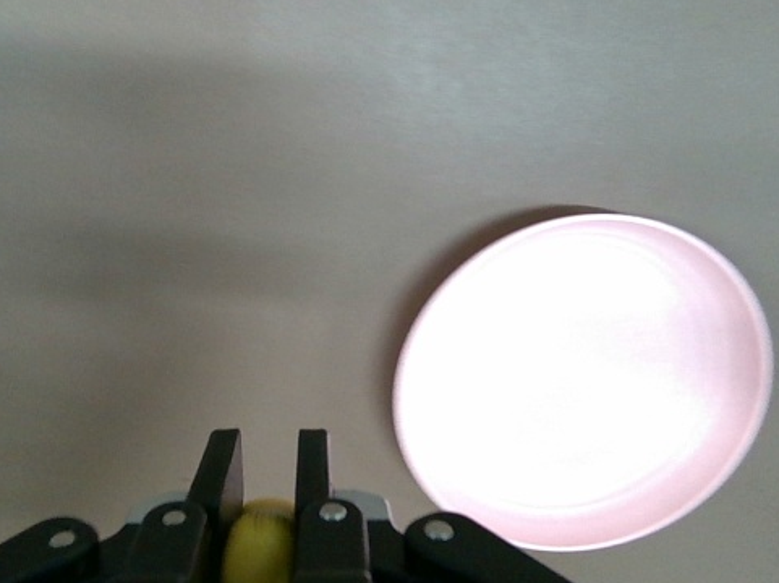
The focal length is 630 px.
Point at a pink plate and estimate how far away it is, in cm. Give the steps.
Location: (582, 395)
Endpoints: (427, 303), (741, 457)
Span in pixels = √((741 − 427)² + (457 − 303)²) = 350 px
Real span ≈ 19.2 cm
Depth = focal length × real span ÷ span in pixels = 630 × 19.2 ÷ 350 = 34.6 cm
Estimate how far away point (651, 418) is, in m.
0.346
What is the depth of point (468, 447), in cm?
35.0
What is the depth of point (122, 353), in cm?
34.7
